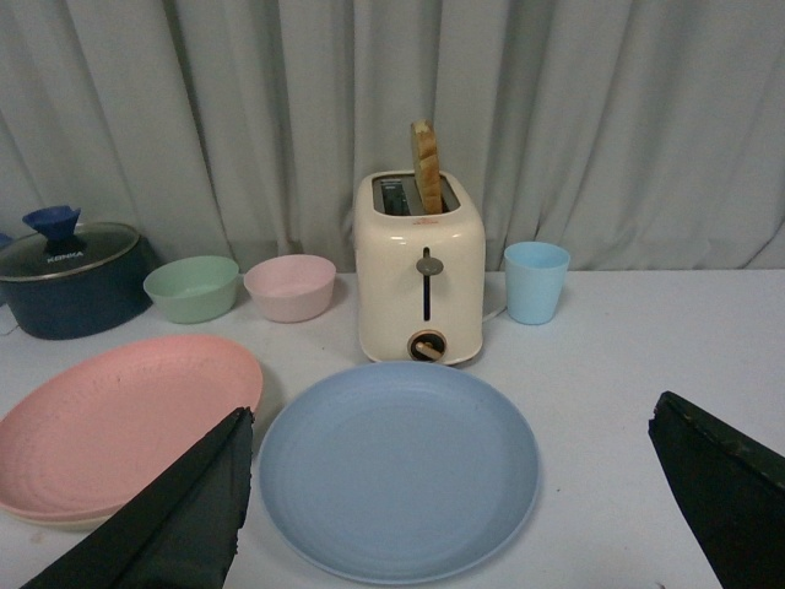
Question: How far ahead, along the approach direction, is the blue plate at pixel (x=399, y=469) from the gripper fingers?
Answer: Approximately 20.6 cm.

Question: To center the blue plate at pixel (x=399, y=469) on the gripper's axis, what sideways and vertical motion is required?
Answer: Left: 0.4 cm / down: 25.6 cm.

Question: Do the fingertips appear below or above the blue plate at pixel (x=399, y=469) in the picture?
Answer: Above.

